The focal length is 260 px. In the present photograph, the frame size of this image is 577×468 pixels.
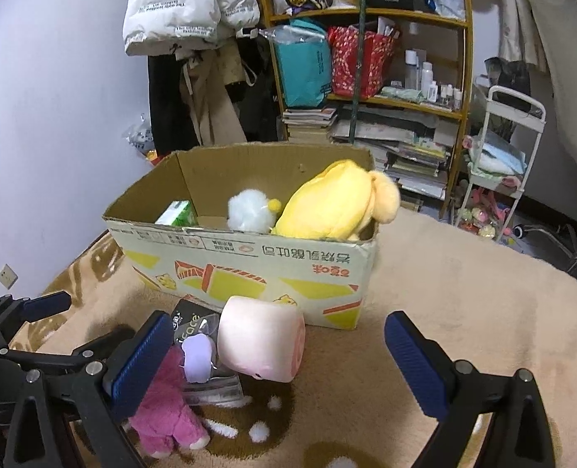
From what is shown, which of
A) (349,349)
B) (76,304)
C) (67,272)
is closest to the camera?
(349,349)

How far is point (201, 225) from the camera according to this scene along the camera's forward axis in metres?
0.35

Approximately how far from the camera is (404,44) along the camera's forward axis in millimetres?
703

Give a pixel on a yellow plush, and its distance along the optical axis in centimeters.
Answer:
[334,205], 16.0 centimeters

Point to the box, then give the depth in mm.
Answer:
(239, 263), 185 mm

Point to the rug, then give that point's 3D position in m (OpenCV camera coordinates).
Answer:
(467,297), at (0.198, 0.068, 0.226)

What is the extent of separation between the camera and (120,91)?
2.673 ft

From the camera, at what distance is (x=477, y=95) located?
0.56 meters

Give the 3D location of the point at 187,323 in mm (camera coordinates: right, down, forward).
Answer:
(-93, 83, 214)

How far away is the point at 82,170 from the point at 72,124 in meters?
0.22

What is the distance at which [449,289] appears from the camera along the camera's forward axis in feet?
0.78

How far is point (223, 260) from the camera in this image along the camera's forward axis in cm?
18.8

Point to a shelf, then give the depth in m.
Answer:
[407,105], 0.704 m

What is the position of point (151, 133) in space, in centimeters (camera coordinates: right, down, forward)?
(-57.8, -43.4, 91.7)

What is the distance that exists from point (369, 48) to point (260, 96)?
1.704 ft

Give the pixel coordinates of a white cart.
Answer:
(504,151)

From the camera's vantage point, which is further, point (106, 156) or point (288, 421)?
point (106, 156)

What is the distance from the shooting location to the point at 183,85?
31.18 inches

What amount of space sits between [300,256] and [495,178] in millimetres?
752

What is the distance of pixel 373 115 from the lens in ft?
2.77

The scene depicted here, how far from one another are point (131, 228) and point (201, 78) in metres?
0.86

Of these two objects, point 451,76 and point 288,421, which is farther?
point 451,76

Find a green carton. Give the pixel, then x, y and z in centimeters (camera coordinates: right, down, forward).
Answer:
(179,214), at (-11.0, -2.0, 24.1)
